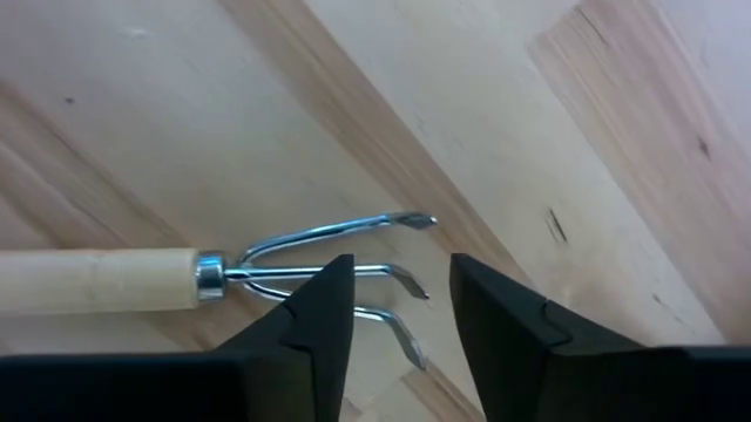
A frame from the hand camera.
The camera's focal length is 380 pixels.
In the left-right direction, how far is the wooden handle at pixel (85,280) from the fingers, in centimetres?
left 8.9 centimetres
